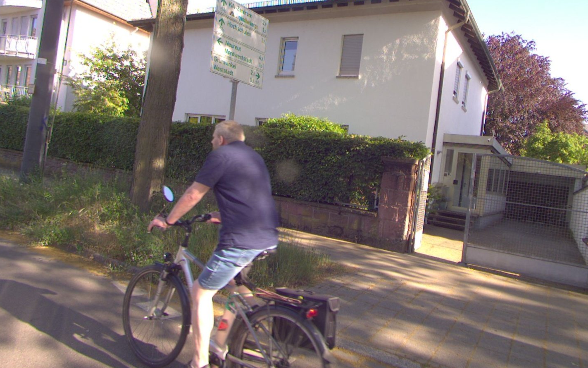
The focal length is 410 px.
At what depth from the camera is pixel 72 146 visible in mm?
14097

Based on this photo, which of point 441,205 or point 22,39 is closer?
point 441,205

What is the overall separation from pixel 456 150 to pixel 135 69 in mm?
17203

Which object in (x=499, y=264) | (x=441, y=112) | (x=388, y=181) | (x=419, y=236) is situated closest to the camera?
(x=499, y=264)

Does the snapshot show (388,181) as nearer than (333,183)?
Yes

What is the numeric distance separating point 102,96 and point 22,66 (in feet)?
27.7

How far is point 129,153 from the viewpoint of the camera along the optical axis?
12.4 metres

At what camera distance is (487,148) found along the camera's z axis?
13389 millimetres

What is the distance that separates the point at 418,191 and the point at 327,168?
1958mm

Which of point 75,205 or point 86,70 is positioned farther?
point 86,70

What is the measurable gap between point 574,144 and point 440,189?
19398 mm

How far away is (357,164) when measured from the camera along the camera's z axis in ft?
27.0

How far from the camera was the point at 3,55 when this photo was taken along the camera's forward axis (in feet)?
81.6

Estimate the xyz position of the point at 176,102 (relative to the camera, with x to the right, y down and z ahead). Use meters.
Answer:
(-1.92, -1.30, 6.99)

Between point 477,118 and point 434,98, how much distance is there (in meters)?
7.82

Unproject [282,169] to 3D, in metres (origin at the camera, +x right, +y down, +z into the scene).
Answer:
(-0.07, -0.09, 2.57)

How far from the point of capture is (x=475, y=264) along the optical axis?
7.12 meters

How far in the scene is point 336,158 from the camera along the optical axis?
8.50 meters

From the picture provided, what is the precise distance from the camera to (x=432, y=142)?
42.8 ft

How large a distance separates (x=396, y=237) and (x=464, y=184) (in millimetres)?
9302

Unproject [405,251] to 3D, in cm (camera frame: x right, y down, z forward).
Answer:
(220, 126, 782)

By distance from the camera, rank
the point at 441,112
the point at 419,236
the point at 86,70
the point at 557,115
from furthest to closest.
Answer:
the point at 557,115
the point at 86,70
the point at 441,112
the point at 419,236

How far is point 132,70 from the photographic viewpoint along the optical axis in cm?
2244
